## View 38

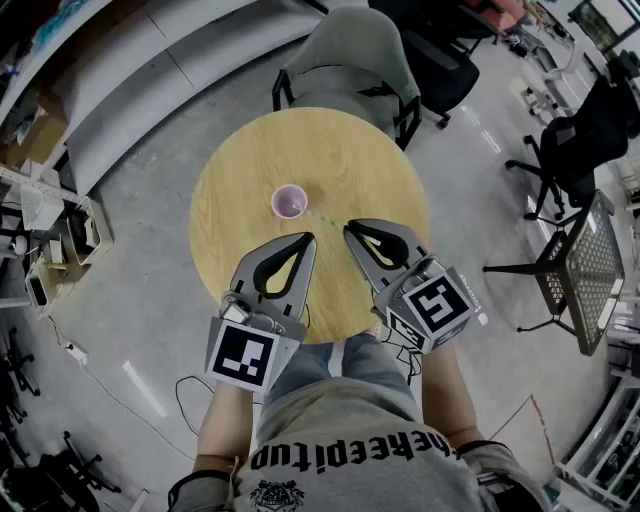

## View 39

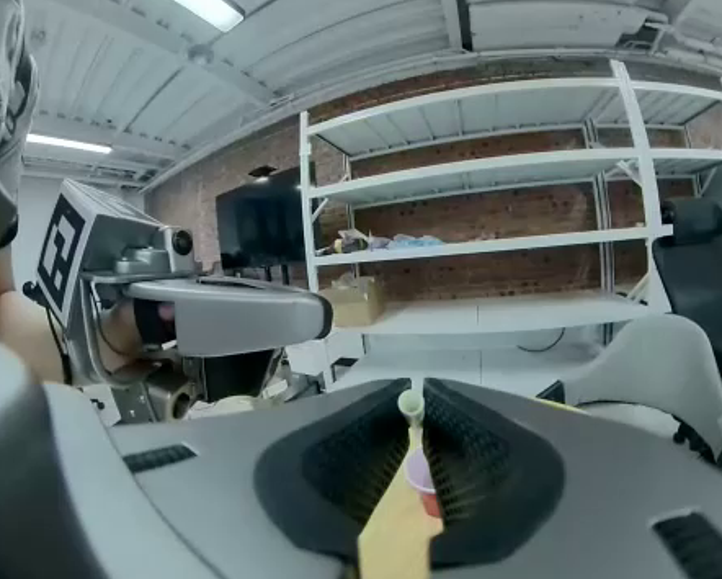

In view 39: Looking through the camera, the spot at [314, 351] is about 4.9 ft away.
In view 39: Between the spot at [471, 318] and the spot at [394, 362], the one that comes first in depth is the spot at [471, 318].
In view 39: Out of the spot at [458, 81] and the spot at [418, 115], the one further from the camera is the spot at [458, 81].
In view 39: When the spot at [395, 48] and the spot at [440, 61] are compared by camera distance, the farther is the spot at [395, 48].
